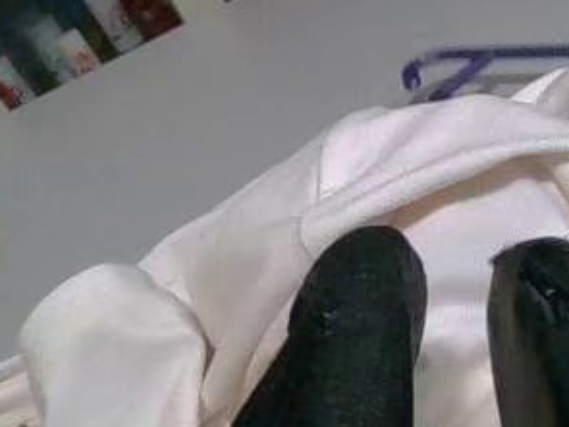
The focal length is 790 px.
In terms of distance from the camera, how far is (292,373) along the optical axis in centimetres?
7.0

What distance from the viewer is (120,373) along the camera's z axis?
193 millimetres

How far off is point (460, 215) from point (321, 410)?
4.47 inches

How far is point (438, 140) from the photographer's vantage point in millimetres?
185

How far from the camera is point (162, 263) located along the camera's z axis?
241mm

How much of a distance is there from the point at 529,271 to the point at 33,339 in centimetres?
15.4

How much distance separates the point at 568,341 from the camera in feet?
0.226

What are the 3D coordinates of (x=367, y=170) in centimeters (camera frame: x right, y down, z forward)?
(2.1, -1.0, 19.0)

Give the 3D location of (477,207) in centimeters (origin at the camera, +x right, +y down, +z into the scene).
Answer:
(4.3, -0.1, 17.1)

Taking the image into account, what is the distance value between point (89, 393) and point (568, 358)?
146 millimetres

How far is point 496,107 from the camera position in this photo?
0.187 m

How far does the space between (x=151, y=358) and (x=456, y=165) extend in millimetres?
86

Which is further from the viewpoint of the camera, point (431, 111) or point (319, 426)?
point (431, 111)

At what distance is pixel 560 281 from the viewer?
0.078m

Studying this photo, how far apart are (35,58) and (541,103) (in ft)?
3.188

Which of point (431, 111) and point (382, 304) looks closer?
point (382, 304)

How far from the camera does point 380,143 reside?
0.198 metres

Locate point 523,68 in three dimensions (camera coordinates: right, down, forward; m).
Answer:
(0.104, -0.063, 0.328)

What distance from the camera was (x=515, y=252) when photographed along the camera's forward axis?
0.090 m
